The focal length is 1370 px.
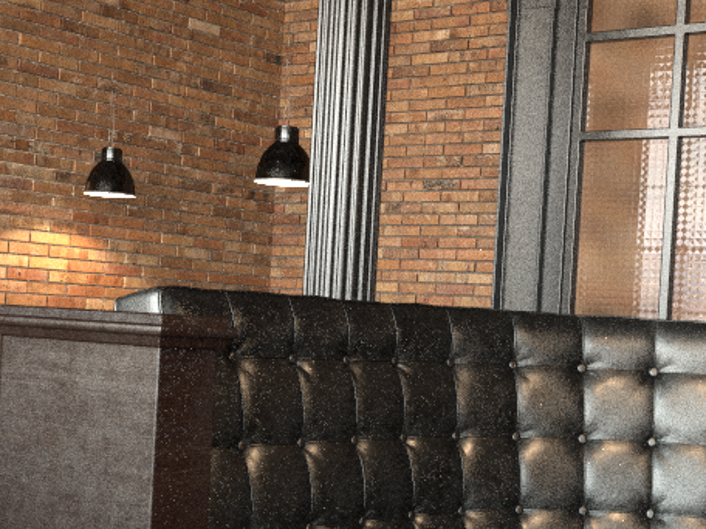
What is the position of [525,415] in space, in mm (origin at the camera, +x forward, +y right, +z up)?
(3268, 414, -362)

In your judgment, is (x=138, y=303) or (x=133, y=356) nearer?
(x=133, y=356)

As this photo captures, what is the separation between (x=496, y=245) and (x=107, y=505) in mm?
2177

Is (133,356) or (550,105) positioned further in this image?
(550,105)

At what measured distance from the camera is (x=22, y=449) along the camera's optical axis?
8.38 feet

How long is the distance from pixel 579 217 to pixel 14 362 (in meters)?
2.13

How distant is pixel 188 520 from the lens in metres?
2.41

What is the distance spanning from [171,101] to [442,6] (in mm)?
1793

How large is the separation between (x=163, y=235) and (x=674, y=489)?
5.76 metres

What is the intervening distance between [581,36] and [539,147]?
1.18ft

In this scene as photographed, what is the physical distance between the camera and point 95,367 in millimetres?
2445

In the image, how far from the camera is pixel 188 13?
28.8ft

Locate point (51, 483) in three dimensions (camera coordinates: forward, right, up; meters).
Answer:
(2.50, -0.55, -0.40)

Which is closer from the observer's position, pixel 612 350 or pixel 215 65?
pixel 612 350

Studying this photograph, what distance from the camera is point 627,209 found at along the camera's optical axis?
4.11 meters

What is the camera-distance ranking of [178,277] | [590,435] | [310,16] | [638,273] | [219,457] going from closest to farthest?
[219,457] < [590,435] < [638,273] < [178,277] < [310,16]

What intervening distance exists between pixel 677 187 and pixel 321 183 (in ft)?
3.55

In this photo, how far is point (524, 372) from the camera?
3.30 meters

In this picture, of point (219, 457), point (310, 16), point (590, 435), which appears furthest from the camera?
point (310, 16)

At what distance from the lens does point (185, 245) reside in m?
8.78

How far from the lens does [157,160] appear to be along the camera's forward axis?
8595mm

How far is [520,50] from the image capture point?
4377 mm

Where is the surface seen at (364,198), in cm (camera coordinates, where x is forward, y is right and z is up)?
(370, 3, 18)
